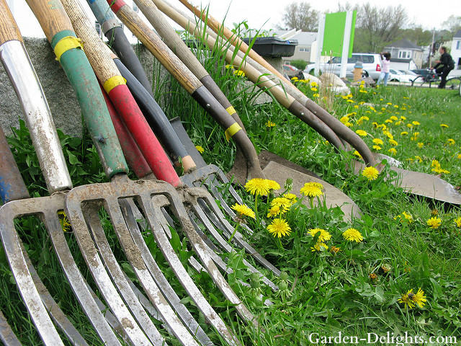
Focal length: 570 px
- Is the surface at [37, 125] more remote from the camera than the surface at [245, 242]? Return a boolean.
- false
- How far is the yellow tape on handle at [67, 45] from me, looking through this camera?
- Roughly 89.6 cm from the viewpoint.
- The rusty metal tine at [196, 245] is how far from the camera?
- 85.3 cm, roughly.
